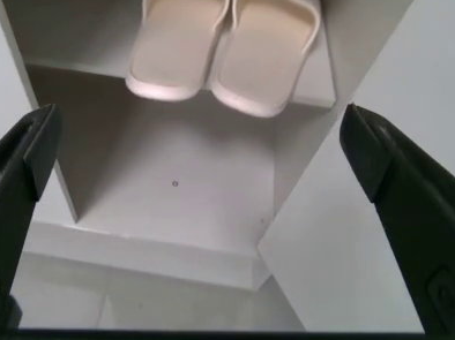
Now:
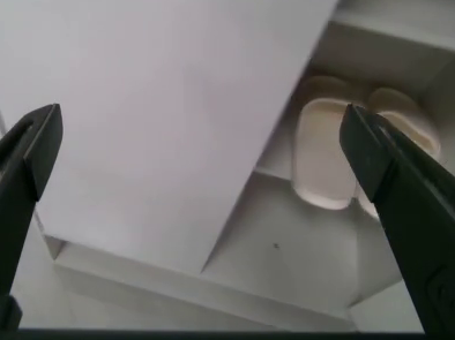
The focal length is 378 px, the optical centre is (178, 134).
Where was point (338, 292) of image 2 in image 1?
[246, 227]
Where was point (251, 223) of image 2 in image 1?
[145, 160]
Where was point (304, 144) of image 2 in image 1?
[146, 31]
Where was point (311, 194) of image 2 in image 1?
[145, 85]
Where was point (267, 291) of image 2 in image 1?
[158, 234]
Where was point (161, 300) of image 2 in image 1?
[55, 262]
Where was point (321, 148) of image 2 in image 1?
[168, 33]
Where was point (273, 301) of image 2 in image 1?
[165, 245]
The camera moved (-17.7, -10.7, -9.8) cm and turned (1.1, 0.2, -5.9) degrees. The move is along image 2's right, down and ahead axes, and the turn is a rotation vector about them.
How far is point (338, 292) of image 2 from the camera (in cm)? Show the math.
Match in image 1: (246, 227)
Lens distortion: small
With the camera's turn undone = (246, 227) rotated by (-1.1, -0.2, 5.9) degrees = (235, 241)
Disparity in x = 235 - 338 = -103 px
Pixels from centre = 235 - 178 = 57 px
Depth = (focal length * move right - pixels from centre * move ahead) / disparity = (378 * (-17.7) - 57 * (-9.8)) / (-103) = (-6690.6 - (-558.6)) / (-103) = -6132 / (-103) = 59.5 cm
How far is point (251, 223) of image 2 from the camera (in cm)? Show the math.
Match in image 1: (145, 160)
Lens distortion: small
With the camera's turn undone = (145, 160) rotated by (-1.1, -0.2, 5.9) degrees = (141, 164)
Disparity in x = 141 - 251 = -110 px
Pixels from centre = 141 - 178 = -37 px
Depth = (focal length * move right - pixels from centre * move ahead) / disparity = (378 * (-17.7) - (-37) * (-9.8)) / (-110) = (-6690.6 - 362.6) / (-110) = -7053.2 / (-110) = 64.1 cm
